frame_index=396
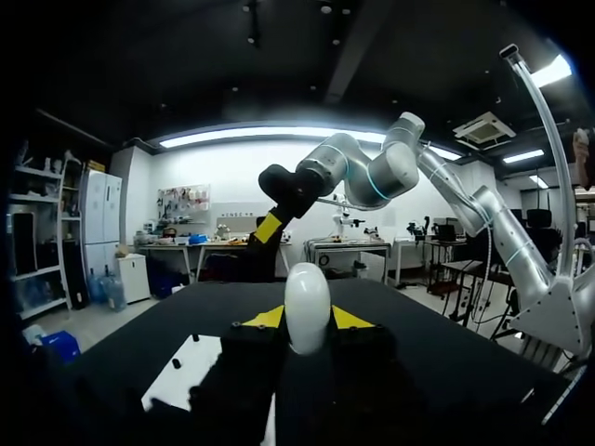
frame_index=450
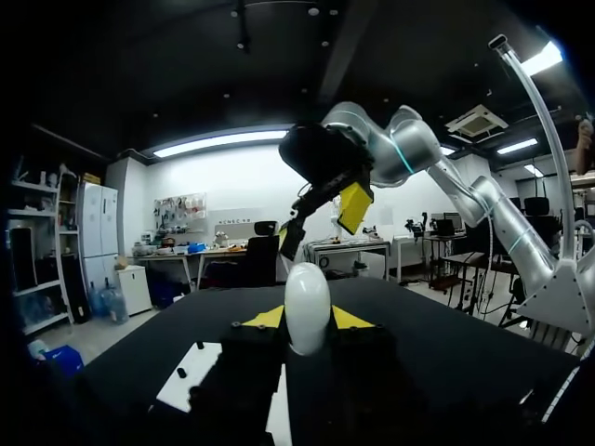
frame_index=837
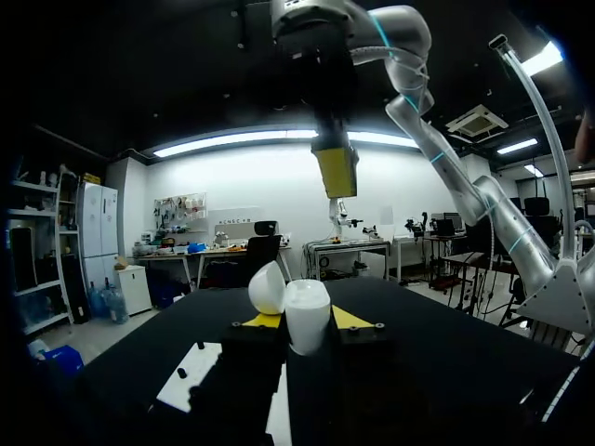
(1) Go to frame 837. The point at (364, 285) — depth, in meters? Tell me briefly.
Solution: Roughly 0.59 m from the viewpoint.
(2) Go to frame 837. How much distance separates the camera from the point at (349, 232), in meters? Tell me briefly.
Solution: Depth: 2.89 m.
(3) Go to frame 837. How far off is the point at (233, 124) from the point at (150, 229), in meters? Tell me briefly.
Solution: Somewhere around 2.45 m.
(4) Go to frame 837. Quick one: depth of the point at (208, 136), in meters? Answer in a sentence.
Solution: The depth is 2.47 m.
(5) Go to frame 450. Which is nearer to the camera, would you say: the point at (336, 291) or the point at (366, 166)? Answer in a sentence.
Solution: That would be the point at (366, 166).
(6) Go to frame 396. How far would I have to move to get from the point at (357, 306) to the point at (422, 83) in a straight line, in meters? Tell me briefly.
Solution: ~3.52 m
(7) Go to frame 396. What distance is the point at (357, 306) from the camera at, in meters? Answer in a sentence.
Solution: I'd estimate 0.46 m.
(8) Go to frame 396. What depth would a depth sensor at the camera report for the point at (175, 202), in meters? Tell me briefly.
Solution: About 2.86 m.
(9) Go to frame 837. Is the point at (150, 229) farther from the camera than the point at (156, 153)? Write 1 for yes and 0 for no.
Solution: 1
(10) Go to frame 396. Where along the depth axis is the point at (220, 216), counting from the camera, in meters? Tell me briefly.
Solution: Estimated at 2.95 m.
